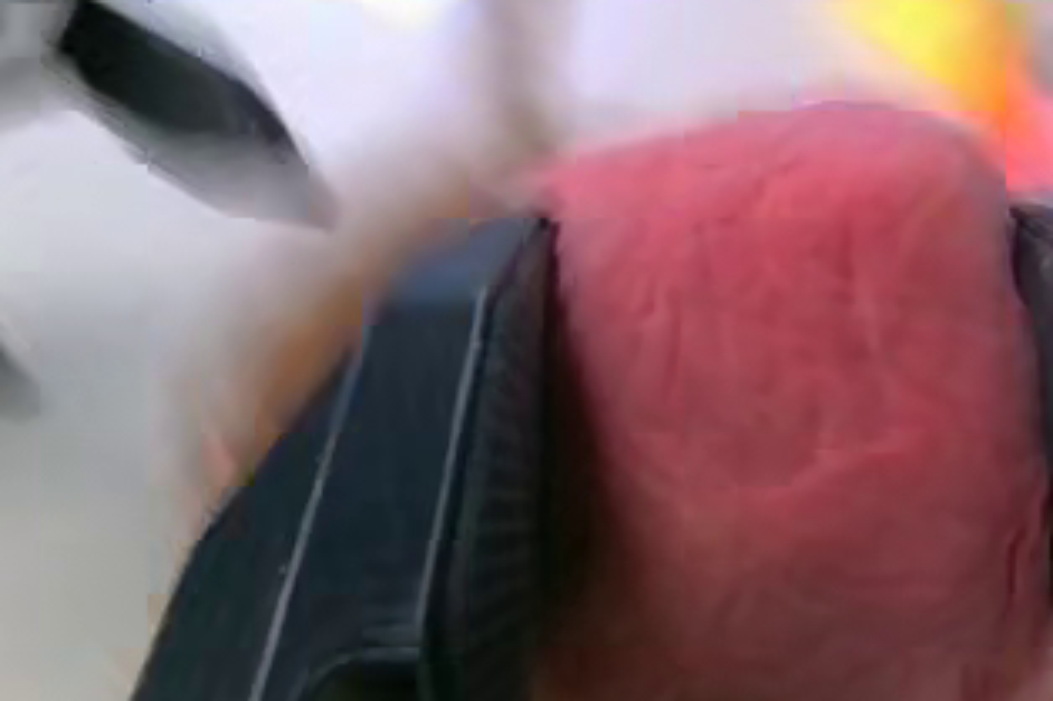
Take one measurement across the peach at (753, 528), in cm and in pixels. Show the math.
Actual size ≈ 3.1 cm
Edges: (561, 521), (1051, 541)
Size in the image = √((1051 − 561)² + (541 − 521)²) = 490 px
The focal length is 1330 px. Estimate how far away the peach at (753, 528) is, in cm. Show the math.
Depth = focal length × actual size ÷ size in the image = 1330 × 3.1 ÷ 490 = 8.4 cm
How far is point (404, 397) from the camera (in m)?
0.069
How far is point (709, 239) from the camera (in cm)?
8.8
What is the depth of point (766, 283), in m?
0.086
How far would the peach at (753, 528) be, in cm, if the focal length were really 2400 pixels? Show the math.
Depth = focal length × actual size ÷ size in the image = 2400 × 3.1 ÷ 490 = 15.2 cm
